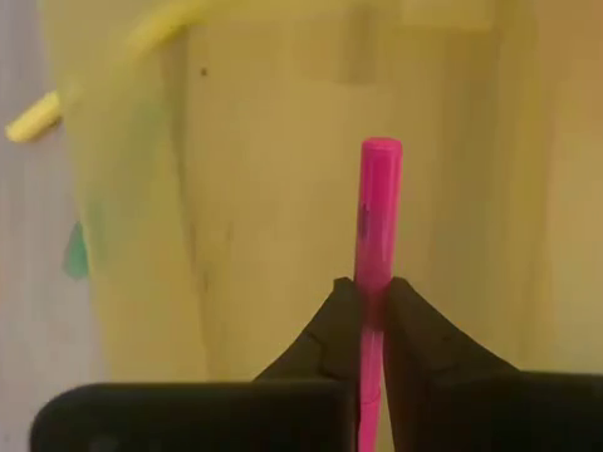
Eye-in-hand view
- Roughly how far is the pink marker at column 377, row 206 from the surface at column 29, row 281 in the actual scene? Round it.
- approx 0.18 meters
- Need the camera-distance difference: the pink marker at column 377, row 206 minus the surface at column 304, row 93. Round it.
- Close to -0.09 meters.
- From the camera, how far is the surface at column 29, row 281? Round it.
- Maybe 0.20 meters.
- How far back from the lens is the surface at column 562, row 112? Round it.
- Depth: 0.18 meters.
